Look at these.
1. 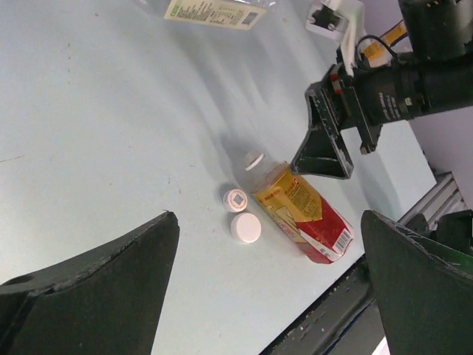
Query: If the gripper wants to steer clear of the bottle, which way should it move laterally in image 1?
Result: Left
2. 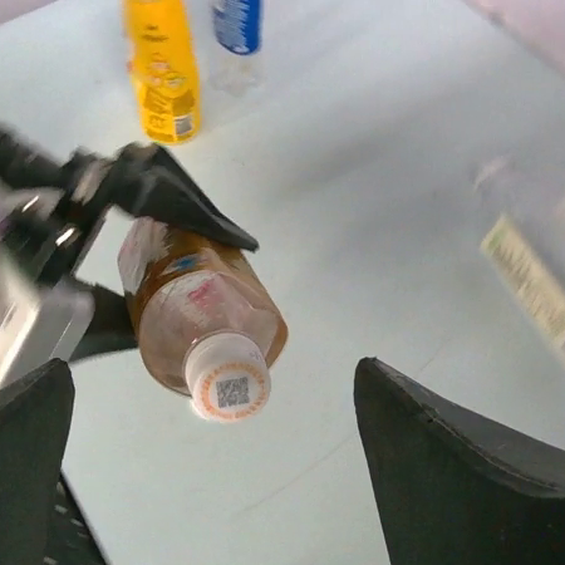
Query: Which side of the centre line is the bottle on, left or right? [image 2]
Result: Left
